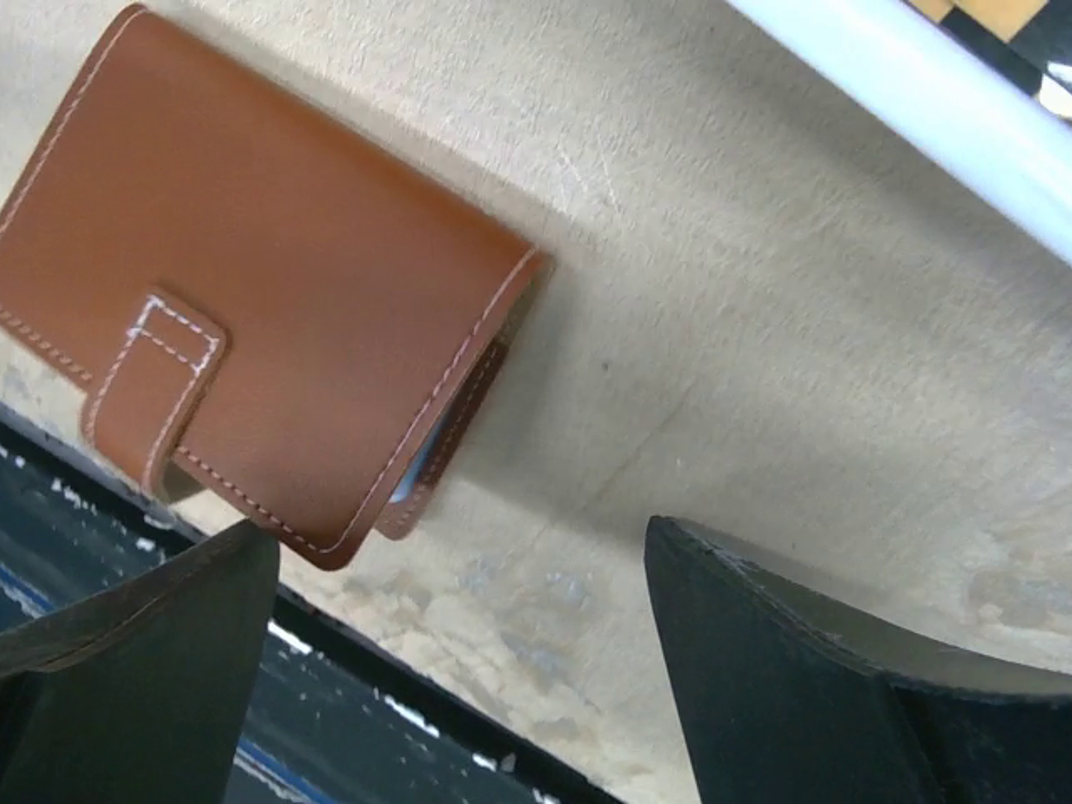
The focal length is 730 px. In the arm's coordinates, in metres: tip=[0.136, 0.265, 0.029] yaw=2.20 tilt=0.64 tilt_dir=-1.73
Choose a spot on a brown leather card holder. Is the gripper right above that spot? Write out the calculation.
Brown leather card holder: pixel (248, 277)
Going straight down, the gripper lands at: (505, 492)
Gap right in the picture ≈ -0.040 m
Gap up in the picture ≈ 0.052 m
Picture right, in the arm's axes = (cos(yaw), sin(yaw)) = (cos(2.20), sin(2.20)) = (-0.589, 0.808)
Picture up, in the arm's axes = (-sin(yaw), cos(yaw)) = (-0.808, -0.589)
Move = gap right × picture right + gap up × picture up = -0.040 × (-0.589, 0.808) + 0.052 × (-0.808, -0.589) = (-0.018, -0.063) m
Target = tip + move = (0.136, 0.265) + (-0.018, -0.063) = (0.118, 0.202) m
Distance to move = √((-0.018)² + (-0.063)²) = 0.066 m
Lined up (within 0.02 m)? 0.066 ≥ 0.02, so no
